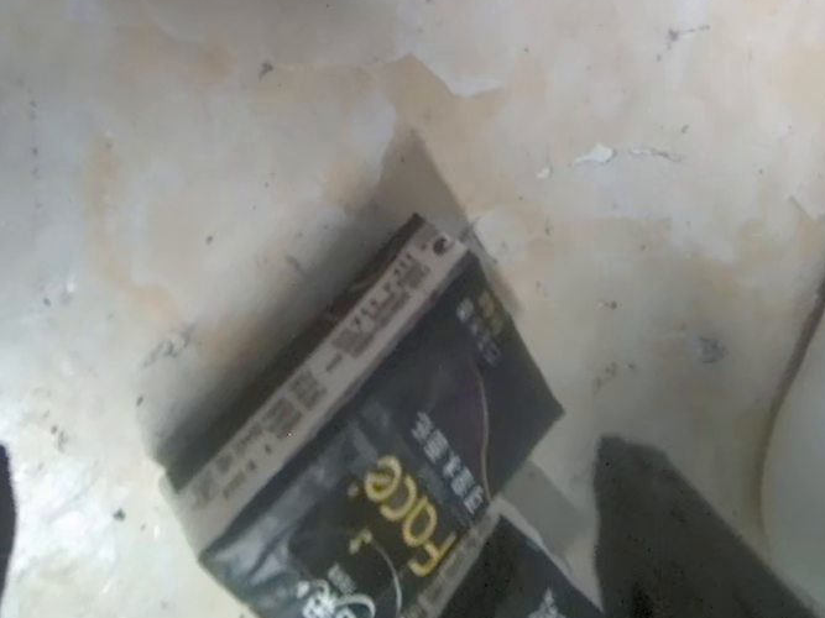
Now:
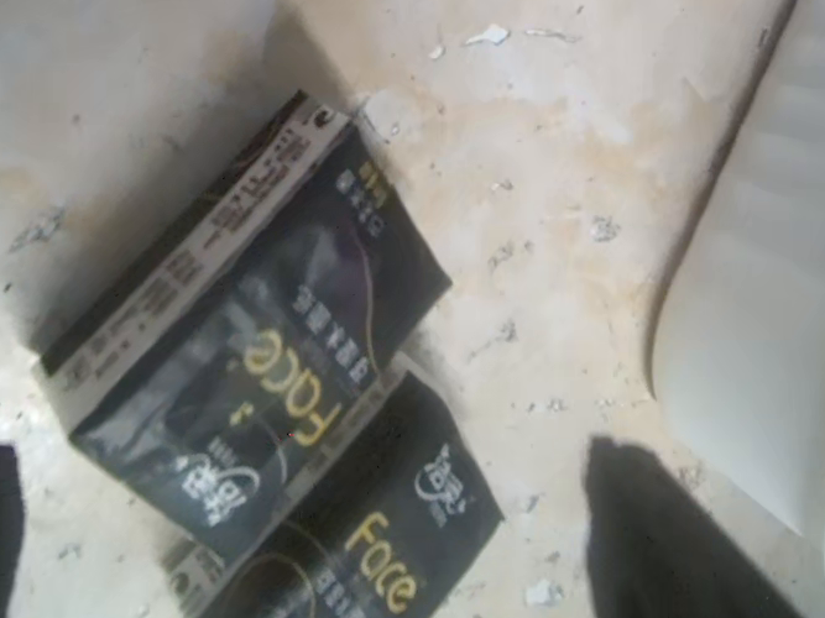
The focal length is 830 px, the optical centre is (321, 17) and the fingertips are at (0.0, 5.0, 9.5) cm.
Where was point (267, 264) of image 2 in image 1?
[389, 391]
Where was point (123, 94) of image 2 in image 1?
[252, 216]
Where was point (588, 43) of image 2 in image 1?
[693, 162]
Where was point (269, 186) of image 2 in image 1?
[389, 310]
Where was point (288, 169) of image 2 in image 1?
[409, 296]
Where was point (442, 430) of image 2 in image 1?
[545, 577]
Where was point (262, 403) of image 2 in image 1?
[380, 531]
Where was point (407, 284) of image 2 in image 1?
[521, 414]
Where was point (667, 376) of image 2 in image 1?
[777, 508]
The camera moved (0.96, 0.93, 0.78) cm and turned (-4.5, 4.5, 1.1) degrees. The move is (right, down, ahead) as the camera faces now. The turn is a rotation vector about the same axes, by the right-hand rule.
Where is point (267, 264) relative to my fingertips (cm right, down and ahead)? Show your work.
Same point in image 1: (389, 391)
Lens distortion: small
Without the rotation = (389, 391) rotated by (4.5, -4.5, -1.1) degrees = (329, 313)
Disparity in x = 329 - 267 = 62 px
Pixels from centre = 329 - 321 = 8 px
Depth = (focal length * move right - pixels from centre * move ahead) / disparity = (830 * 0.96 - 8 * 0.78) / 62 = (796.8 - 6.24) / 62 = 790.56 / 62 = 12.8 cm
Right of the camera ~ -0.8 cm
Down from the camera ~ 3.6 cm
Offset = (right, down, depth) - fingertips = (-0.8, 3.6, 12.8) - (0.0, 5.0, 9.5) = (-0.8, -1.4, 3.3) cm
Would closing now pinch that exact spot? no
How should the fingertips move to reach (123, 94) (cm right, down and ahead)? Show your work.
Same point in image 1: (252, 216)
Lens distortion: small
Without the rotation = (252, 216) rotated by (4.5, -4.5, -1.1) degrees = (191, 152)
Disparity in x = 191 - 123 = 68 px
Pixels from centre = 191 - 321 = -130 px
Depth = (focal length * move right - pixels from centre * move ahead) / disparity = (830 * 0.96 - (-130) * 0.78) / 68 = (796.8 - (-101.4)) / 68 = 898.2 / 68 = 13.2 cm
Right of the camera = (x - centre x) * depth / focal length = (123 - 321) * 13.2 / 830 = -3.1 cm
Down from the camera = (y - centre y) * depth / focal length = (94 - 17) * 13.2 / 830 = 1.2 cm
Offset = (right, down, depth) - fingertips = (-3.1, 1.2, 13.2) - (0.0, 5.0, 9.5) = (-3.1, -3.8, 3.7) cm
Would closing now pinch that exact spot? no
